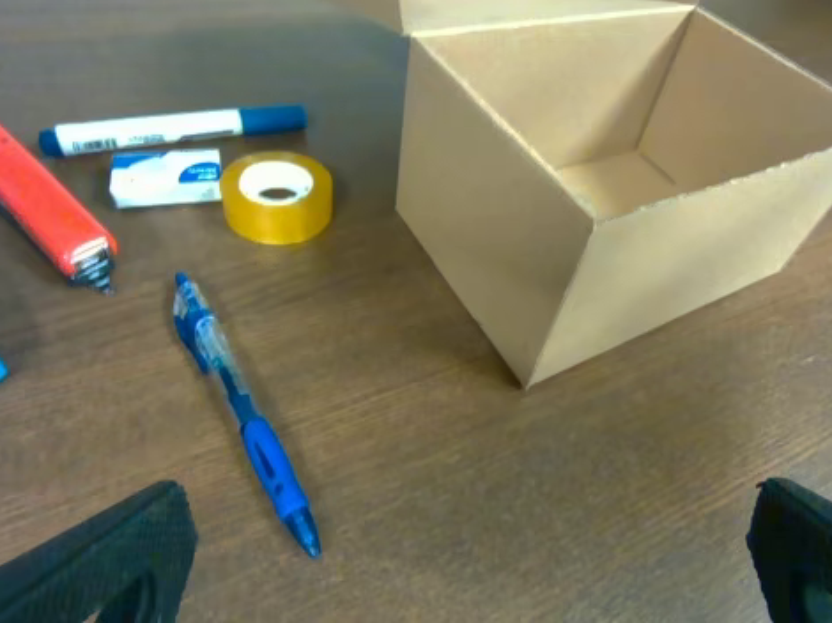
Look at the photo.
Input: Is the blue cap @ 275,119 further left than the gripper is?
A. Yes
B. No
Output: A
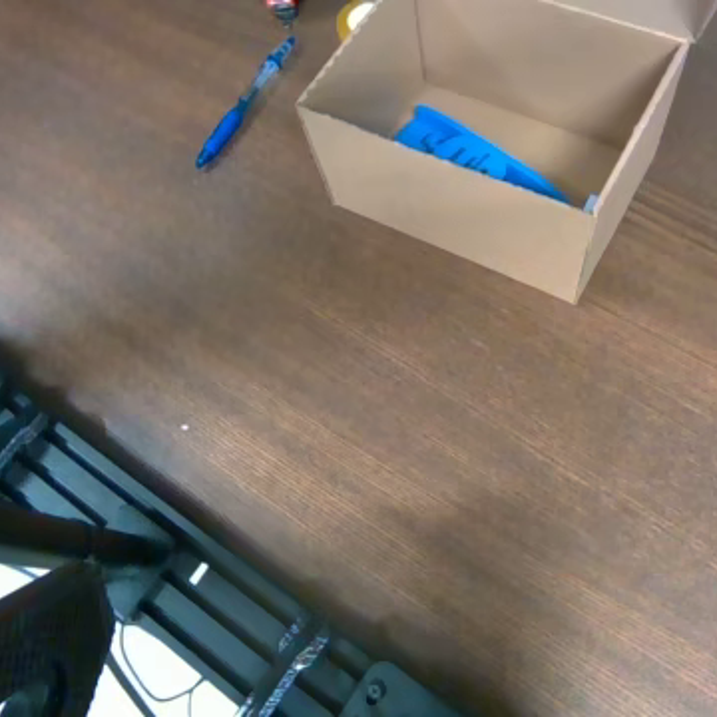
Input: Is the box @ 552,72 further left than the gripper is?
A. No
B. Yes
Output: A
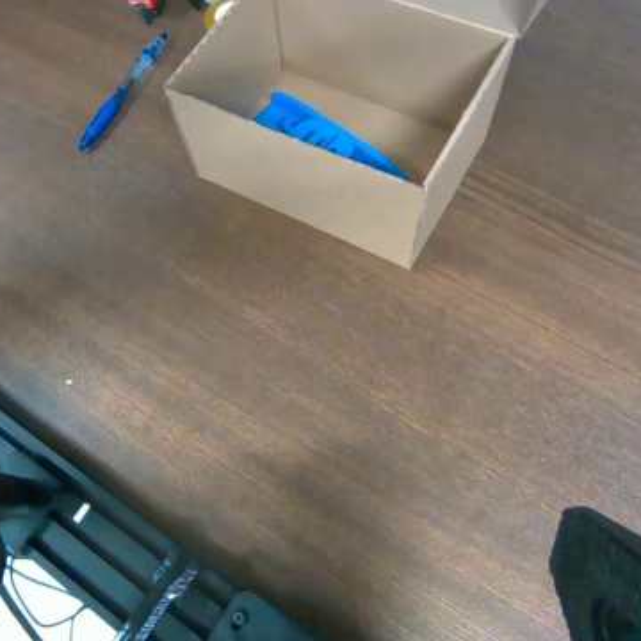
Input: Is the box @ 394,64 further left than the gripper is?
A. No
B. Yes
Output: A
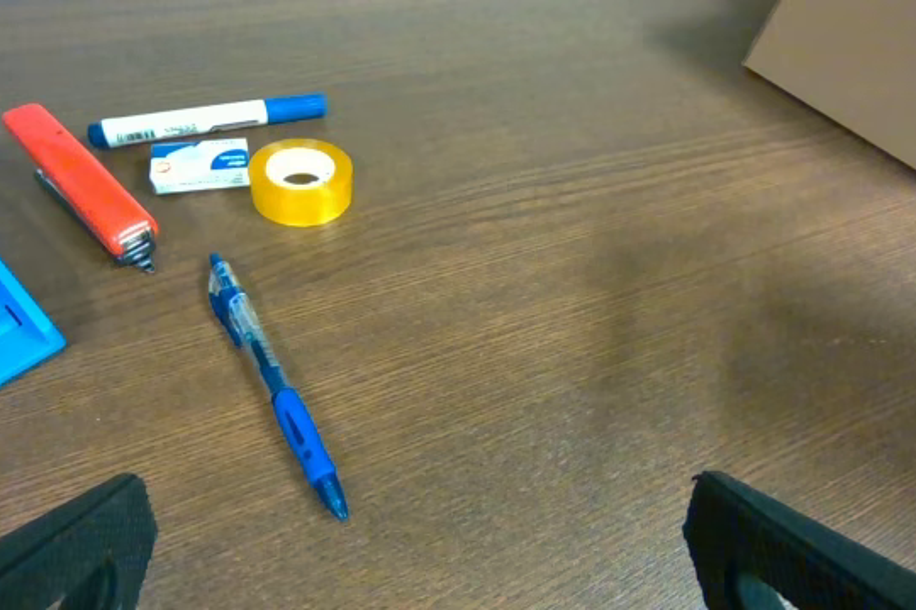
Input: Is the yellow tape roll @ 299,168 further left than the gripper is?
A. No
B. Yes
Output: B
